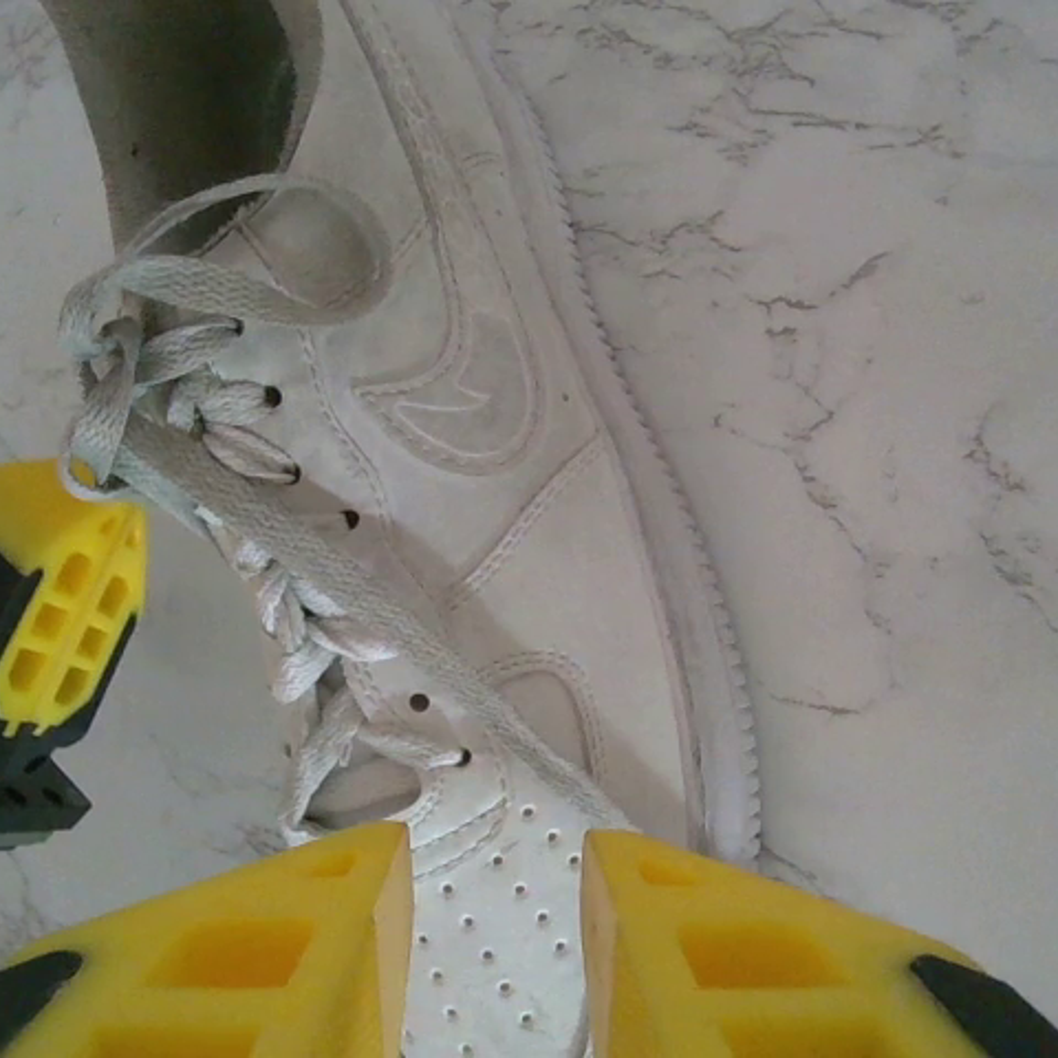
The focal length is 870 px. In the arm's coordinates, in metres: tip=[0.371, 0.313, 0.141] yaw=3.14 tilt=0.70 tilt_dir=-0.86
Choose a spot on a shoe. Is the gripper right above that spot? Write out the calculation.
Shoe: at (344, 358)
Going straight down, the gripper lands at: (752, 734)
Error right in the image ~ -0.053 m
Error up in the image ~ 0.073 m
Image right, in the arm's axes = (cos(yaw), sin(yaw)) = (cos(3.14), sin(3.14)) = (-1.000, 0.002)
Image up, in the arm's axes = (-sin(yaw), cos(yaw)) = (-0.002, -1.000)
Move = error right * image right + error up * image up = -0.053 * (-1.000, 0.002) + 0.073 * (-0.002, -1.000) = (0.053, -0.073) m
New position = tip + move = (0.371, 0.313) + (0.053, -0.073) = (0.424, 0.240) m
Distance to move = sqrt(0.053**2 + (-0.073)**2) = 0.090 m
Lined up (within 0.02 m)? 0.090 >= 0.02, so no
